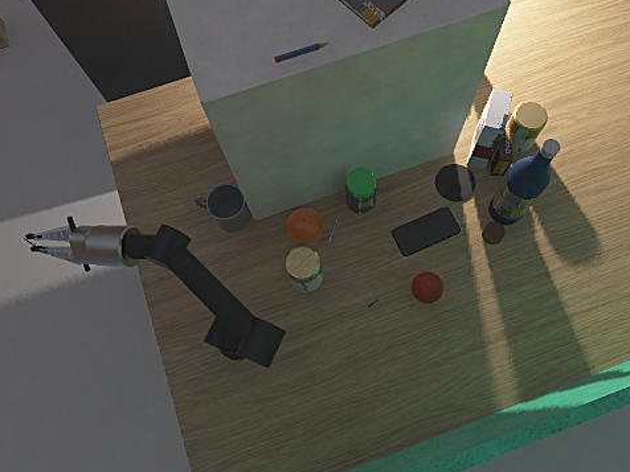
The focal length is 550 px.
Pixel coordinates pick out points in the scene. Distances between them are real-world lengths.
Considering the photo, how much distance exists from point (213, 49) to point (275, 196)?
401mm

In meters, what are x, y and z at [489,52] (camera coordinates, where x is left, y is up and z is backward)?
(-0.300, 0.317, -0.943)

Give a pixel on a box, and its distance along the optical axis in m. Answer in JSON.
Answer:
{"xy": [502, 155], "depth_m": 1.196}

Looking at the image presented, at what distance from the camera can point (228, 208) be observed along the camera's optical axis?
127.7 centimetres

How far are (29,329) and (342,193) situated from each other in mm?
1275

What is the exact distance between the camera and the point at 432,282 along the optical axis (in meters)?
1.132

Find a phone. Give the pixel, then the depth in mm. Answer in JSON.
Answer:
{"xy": [425, 232], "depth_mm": 1226}

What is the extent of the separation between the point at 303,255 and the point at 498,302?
1.429 feet

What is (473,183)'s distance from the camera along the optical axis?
1263 millimetres

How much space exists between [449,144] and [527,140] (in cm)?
17.4

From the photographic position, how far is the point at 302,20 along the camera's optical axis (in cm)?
85.0

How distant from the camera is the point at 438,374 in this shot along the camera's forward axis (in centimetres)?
113.1

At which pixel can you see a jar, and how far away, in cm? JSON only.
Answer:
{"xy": [360, 191], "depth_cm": 116.5}

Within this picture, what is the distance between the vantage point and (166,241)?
95.2 cm

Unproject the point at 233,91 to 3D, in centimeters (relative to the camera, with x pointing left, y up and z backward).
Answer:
(11.9, 21.1, -81.5)

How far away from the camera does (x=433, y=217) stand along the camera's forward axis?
4.056 ft

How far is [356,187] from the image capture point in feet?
3.833

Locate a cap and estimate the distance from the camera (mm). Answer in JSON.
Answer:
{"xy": [493, 233], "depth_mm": 1196}
